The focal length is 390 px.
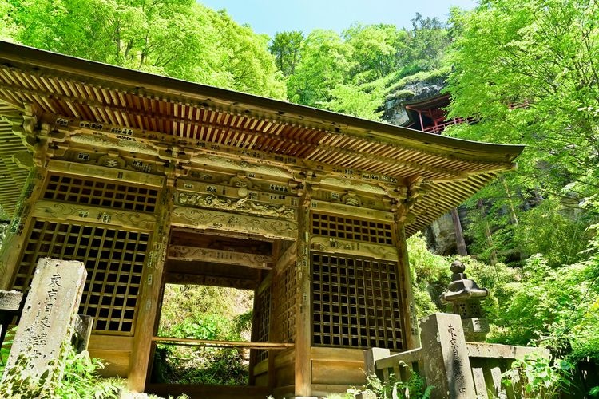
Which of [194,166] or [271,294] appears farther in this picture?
[271,294]

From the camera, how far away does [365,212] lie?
9.18 m

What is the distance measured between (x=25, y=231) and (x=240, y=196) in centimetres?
388

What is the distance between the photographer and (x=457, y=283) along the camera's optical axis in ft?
23.4

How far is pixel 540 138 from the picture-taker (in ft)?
43.0

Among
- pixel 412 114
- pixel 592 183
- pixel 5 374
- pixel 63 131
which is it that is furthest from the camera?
pixel 412 114

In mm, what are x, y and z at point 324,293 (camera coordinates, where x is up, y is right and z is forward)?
(-1978, 530, 8281)

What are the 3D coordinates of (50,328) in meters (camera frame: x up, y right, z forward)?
(-1.20, -2.31, 3.65)

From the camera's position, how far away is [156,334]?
9.01 metres

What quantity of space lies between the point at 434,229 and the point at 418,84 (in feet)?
62.3

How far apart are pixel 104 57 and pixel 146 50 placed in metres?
1.58

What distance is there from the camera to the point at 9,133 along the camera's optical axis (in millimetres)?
8031

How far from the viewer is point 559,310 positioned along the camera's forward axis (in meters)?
6.86

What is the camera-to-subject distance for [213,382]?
14531 mm

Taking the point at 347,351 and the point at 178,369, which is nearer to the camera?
the point at 347,351

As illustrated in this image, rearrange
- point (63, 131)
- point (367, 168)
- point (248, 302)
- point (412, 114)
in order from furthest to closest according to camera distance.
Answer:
point (412, 114) > point (248, 302) > point (367, 168) > point (63, 131)

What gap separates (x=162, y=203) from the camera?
25.5ft

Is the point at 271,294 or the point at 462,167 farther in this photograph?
the point at 271,294

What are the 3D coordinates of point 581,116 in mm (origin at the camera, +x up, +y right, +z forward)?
(2492, 8407, 11734)

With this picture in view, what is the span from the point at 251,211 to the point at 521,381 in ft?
18.1

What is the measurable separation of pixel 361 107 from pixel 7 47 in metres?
18.4

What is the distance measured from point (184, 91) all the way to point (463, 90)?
1356 cm

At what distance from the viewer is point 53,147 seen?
750cm
